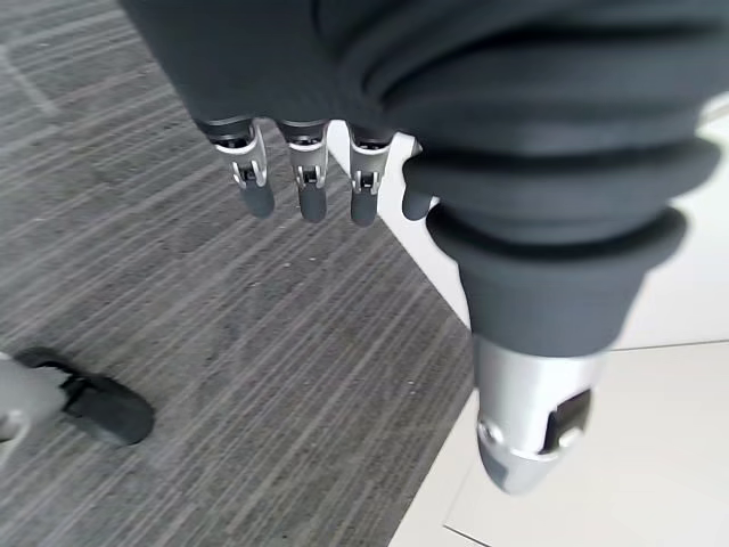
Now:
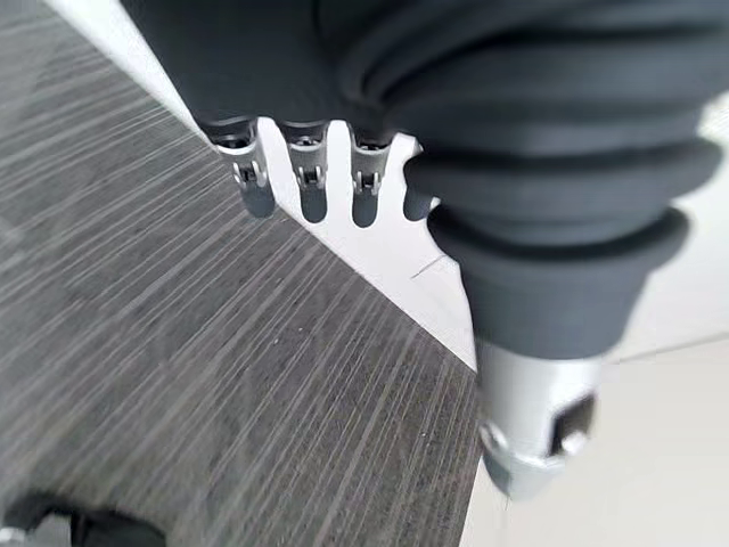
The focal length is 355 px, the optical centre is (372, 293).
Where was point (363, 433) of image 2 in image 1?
[354, 368]
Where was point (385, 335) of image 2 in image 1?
[394, 284]
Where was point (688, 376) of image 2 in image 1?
[686, 372]
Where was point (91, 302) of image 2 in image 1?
[116, 187]
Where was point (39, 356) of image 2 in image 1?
[61, 227]
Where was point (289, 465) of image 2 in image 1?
[279, 379]
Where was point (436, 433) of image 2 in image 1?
[424, 384]
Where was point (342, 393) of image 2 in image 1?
[341, 328]
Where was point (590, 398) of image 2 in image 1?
on the gripper
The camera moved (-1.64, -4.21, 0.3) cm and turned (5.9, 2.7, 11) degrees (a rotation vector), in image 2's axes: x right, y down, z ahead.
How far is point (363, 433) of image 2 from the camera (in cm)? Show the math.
Match in image 1: (354, 368)
Lens distortion: small
Without the rotation = (354, 368) rotated by (-5.9, -2.7, -11) degrees = (355, 411)
Shift in y = 411 - 433 = -22 px
Pixels from centre = 411 - 293 = 118 px
Depth = (focal length × move down - pixels from centre × move ahead) / shift = (355 × (-4.21) - 118 × 0.3) / (-22) = (-1494.55 - 35.4) / (-22) = -1529.95 / (-22) = 69.5 cm
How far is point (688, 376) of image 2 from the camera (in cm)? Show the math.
Match in image 1: (686, 372)
Lens distortion: small
Without the rotation = (686, 372) rotated by (-5.9, -2.7, -11) degrees = (675, 348)
Shift in y = 348 - 376 = -28 px
Pixels from centre = 348 - 293 = 55 px
Depth = (focal length × move down - pixels from centre × move ahead) / shift = (355 × (-4.21) - 55 × 0.3) / (-28) = (-1494.55 - 16.5) / (-28) = -1511.05 / (-28) = 54.0 cm
